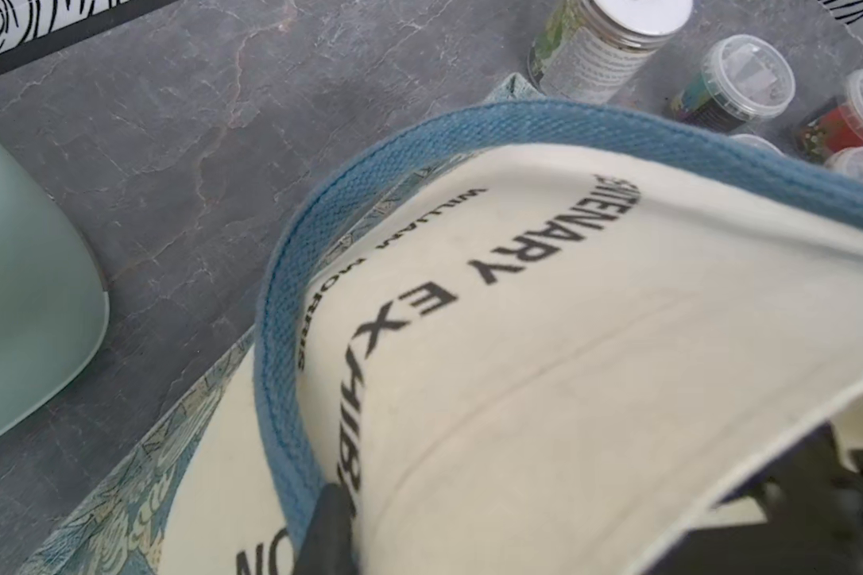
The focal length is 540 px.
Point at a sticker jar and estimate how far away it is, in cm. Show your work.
Location: (624, 9)
Opposite edges: (564, 0), (653, 53)
Apparent span = sqrt((653 - 564)**2 + (53 - 0)**2) = 104 px
True span ~ 7.3 cm
Distance = focal length * true span / apparent span = 540 * 7.3 / 104 = 37.9 cm
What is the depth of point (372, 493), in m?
0.09
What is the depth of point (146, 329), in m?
0.34
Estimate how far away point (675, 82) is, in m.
0.49
